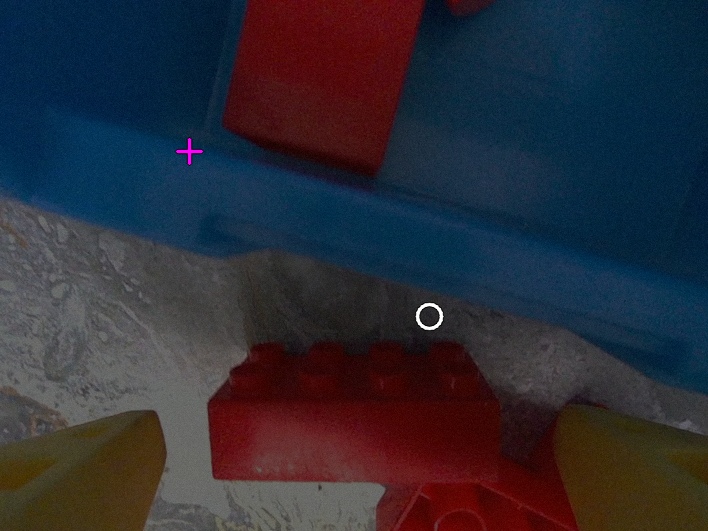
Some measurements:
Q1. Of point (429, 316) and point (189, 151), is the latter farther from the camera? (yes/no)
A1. No.

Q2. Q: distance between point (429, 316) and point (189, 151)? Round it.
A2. 3 inches.

